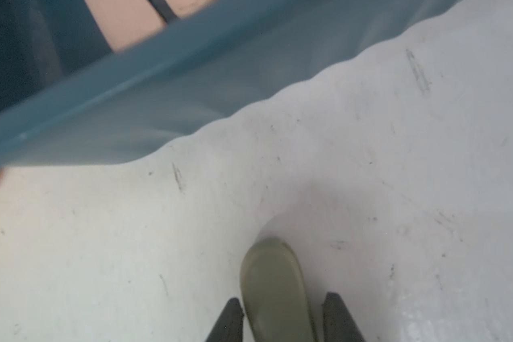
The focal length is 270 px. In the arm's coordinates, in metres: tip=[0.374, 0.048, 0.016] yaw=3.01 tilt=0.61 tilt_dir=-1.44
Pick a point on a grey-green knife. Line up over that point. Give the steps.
Grey-green knife: pixel (272, 267)
Going straight down, the gripper lands at: (268, 311)
Error right in the image ≈ 0.001 m
Error up in the image ≈ 0.015 m
Image right, in the arm's axes = (cos(yaw), sin(yaw)) = (cos(3.01), sin(3.01)) = (-0.991, 0.131)
Image up, in the arm's axes = (-sin(yaw), cos(yaw)) = (-0.131, -0.991)
Move = error right * image right + error up * image up = 0.001 * (-0.991, 0.131) + 0.015 * (-0.131, -0.991) = (-0.003, -0.015) m
Target = tip + move = (0.374, 0.048) + (-0.003, -0.015) = (0.371, 0.033) m
Distance to move = sqrt((-0.003)^2 + (-0.015)^2) = 0.015 m
Already lined up (within 0.02 m)? 0.015 < 0.02, so yes
